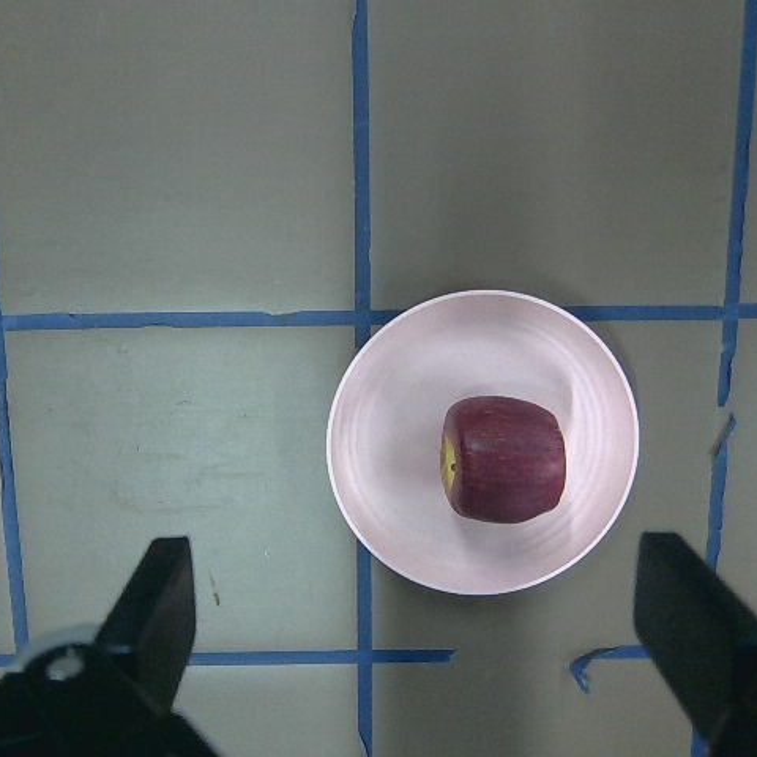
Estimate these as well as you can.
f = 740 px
Prompt: Distance between end-effector fingertips and the apple?
(a) 9.2cm
(b) 26.3cm
(c) 15.6cm
(d) 44.4cm
Response: b

Prompt: Still short of the plate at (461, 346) after the jaws advance 14cm straight ahead?
(a) Yes
(b) No
Response: a

Prompt: which way to nudge the arm for the plate, left or right
(a) left
(b) right
Response: b

